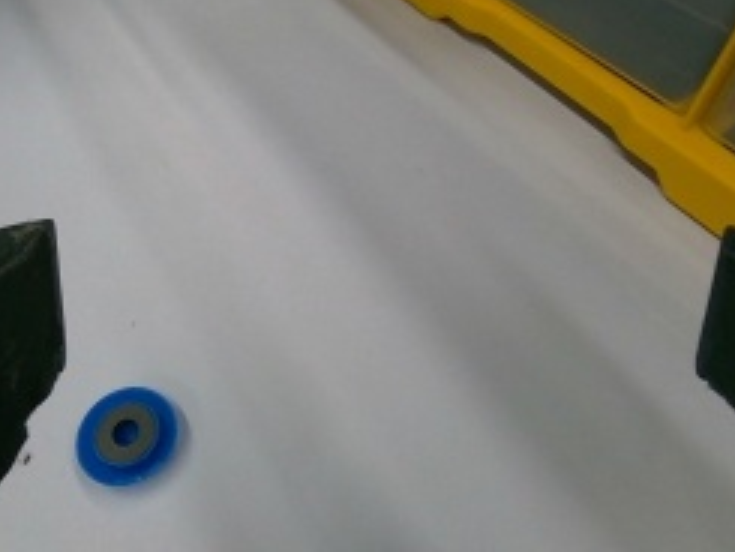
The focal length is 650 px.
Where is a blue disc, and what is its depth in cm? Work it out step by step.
Pixel: (127, 436)
Opposite edges: (95, 405), (158, 469)
Size in the image = sqrt((158 - 95)^2 + (469 - 405)^2) = 90 px
Real size ≈ 2.8 cm
Distance = focal length * real size / size in the image = 650 * 2.8 / 90 = 20.2 cm
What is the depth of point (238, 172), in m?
0.270
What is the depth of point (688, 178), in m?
0.247
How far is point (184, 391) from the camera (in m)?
0.208
